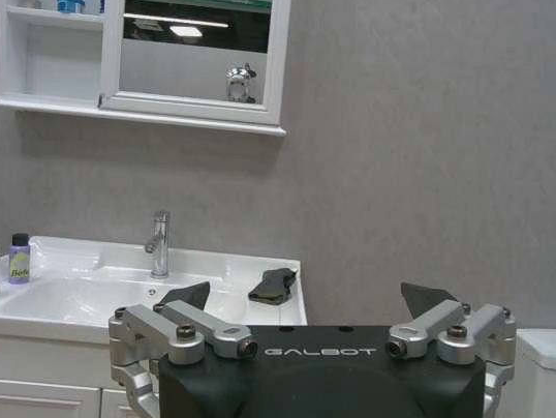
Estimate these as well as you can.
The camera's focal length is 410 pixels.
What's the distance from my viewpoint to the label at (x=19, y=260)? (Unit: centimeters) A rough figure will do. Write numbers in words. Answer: ninety-six centimetres
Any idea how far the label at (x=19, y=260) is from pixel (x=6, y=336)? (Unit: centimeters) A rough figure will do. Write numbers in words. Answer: twenty-six centimetres
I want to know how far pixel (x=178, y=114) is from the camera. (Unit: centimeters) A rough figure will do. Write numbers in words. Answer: one hundred two centimetres
